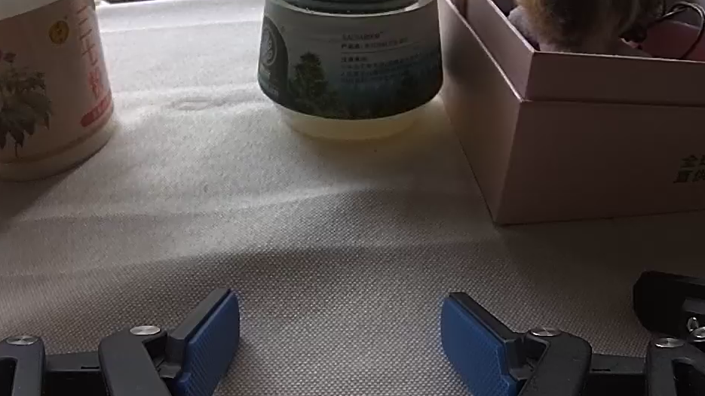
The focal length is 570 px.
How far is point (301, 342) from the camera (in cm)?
15.2
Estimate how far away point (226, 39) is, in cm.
34.2
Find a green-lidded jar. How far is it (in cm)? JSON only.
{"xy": [350, 43], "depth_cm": 21.6}
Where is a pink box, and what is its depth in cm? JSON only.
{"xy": [560, 135], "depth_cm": 18.6}
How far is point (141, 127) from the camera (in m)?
0.26
